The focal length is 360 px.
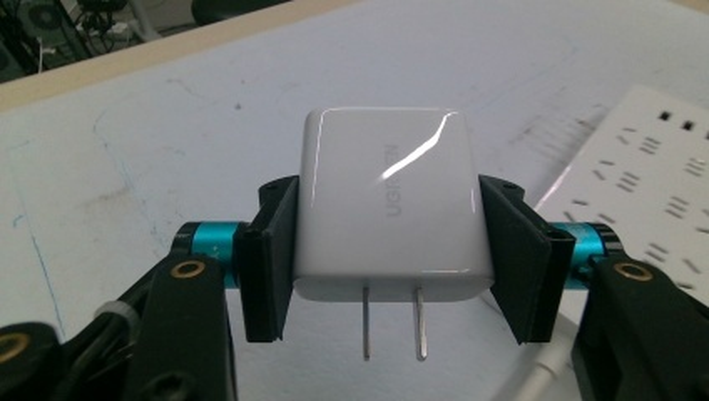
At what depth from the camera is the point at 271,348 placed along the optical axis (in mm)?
167

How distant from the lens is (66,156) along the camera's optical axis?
0.237 metres

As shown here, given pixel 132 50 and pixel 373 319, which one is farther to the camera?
pixel 132 50

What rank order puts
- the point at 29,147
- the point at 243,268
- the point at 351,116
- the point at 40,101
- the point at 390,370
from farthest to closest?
the point at 40,101 → the point at 29,147 → the point at 390,370 → the point at 351,116 → the point at 243,268

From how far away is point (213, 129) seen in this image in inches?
10.25

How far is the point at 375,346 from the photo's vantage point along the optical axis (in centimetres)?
17.0

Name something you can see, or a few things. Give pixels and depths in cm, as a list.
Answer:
- glossy white plastic wall charger (385, 201): 9.4 cm

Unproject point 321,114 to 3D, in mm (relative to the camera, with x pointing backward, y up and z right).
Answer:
(-114, 27, -10)

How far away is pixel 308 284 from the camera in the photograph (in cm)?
8.9

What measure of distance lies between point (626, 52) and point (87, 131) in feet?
1.581

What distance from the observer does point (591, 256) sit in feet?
0.256

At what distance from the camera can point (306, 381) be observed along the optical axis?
15.9cm

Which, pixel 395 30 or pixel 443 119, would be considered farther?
pixel 395 30

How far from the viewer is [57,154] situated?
238mm

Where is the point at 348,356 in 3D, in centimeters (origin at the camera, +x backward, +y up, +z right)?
(-16.7, -7.2, -0.3)

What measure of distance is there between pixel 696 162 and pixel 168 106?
1.166 ft

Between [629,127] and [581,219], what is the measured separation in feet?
0.324

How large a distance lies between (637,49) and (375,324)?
0.399 m
